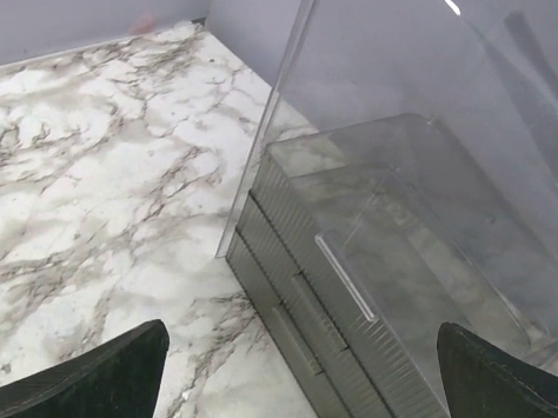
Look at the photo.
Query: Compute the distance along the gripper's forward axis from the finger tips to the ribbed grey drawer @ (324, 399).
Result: approx. 92 mm
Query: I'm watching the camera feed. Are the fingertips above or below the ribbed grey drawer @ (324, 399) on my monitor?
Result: above
